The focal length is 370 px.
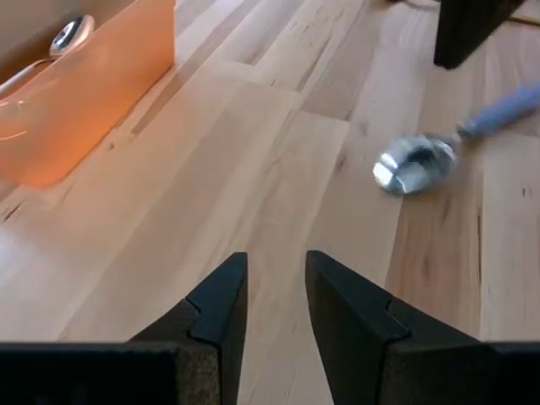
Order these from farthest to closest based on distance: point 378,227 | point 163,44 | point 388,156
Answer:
point 163,44 → point 388,156 → point 378,227

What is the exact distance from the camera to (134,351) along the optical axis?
33mm

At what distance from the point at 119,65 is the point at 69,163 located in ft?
0.24

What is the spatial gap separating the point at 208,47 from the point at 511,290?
291 millimetres

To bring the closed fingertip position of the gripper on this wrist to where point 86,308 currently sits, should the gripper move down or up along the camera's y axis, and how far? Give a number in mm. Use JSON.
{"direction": "down", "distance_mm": 32}

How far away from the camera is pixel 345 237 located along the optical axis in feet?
0.66

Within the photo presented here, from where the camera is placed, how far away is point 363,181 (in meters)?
0.23

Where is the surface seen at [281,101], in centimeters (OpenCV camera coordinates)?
(0.9, -7.6, 27.8)

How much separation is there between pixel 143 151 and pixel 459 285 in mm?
202

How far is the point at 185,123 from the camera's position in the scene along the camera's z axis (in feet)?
0.85

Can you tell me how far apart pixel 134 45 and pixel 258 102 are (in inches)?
3.79

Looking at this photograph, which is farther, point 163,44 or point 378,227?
point 163,44

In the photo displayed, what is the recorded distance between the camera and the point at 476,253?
19.8 cm

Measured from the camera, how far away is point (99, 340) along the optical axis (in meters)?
0.16

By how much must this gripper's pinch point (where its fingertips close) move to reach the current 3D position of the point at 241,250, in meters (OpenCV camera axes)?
(-0.019, 0.006, 0.085)

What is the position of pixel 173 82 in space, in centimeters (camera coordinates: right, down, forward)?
(-7.8, -9.7, 29.2)

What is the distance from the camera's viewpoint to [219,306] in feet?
0.23

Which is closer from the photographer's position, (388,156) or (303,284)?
(303,284)

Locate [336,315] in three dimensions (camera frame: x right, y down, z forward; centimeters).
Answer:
(1.4, 2.5, 8.0)

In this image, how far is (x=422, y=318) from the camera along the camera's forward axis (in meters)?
0.07

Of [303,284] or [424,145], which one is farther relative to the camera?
[424,145]

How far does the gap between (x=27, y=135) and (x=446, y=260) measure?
23.2 cm

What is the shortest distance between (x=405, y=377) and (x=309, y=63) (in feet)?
0.97

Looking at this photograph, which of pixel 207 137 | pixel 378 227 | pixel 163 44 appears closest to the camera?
pixel 378 227

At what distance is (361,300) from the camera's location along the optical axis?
0.07 metres

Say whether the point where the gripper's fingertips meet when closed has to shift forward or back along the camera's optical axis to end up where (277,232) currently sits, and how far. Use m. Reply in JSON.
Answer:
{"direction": "forward", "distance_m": 0.093}

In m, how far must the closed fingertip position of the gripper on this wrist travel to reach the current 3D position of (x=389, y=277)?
0.10
